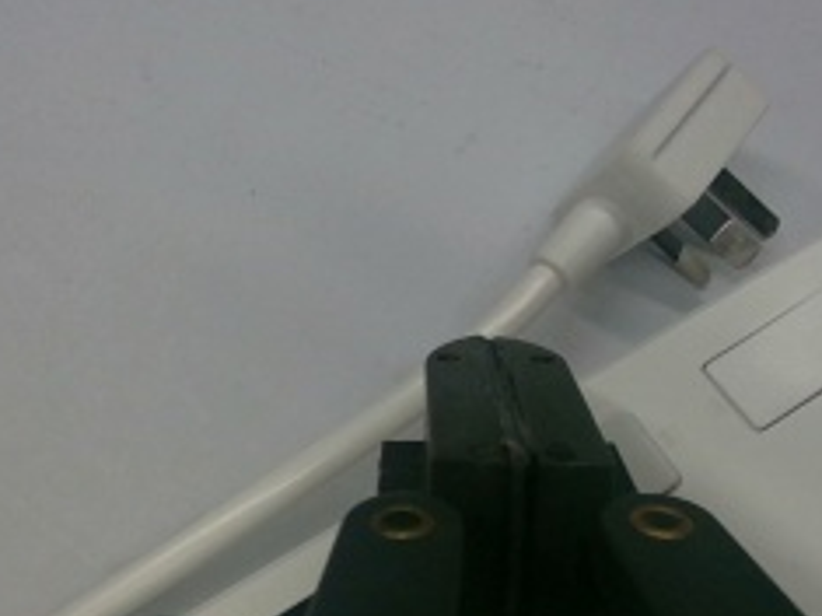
I'd like to know the width of the white plug seen at (655, 169).
A. 17 mm B. 48 mm C. 80 mm D. 29 mm
A
how far away is the white plug seen at (655, 169) from the camera in this shot
A. 68 mm B. 133 mm
B
how big is the white plug seen at (655, 169) lengthwise
A. 25 mm B. 103 mm C. 211 mm D. 51 mm
D
